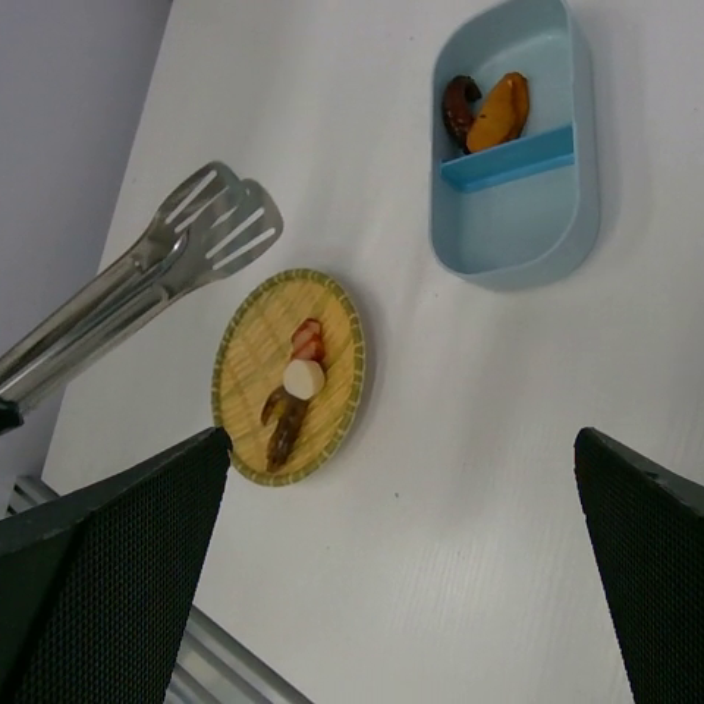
Relative to the hand, does the food near 505,110 fall on the left or right? Going by the photo, right.
From the wrist camera view, how far is the round woven plate near 254,352 from the fingertips? No need to be exact. 0.39 metres from the fingertips.
fingertips to the food near 505,110, forward component along the gripper's pointing direction only? No need to be exact. It's 0.29 metres.
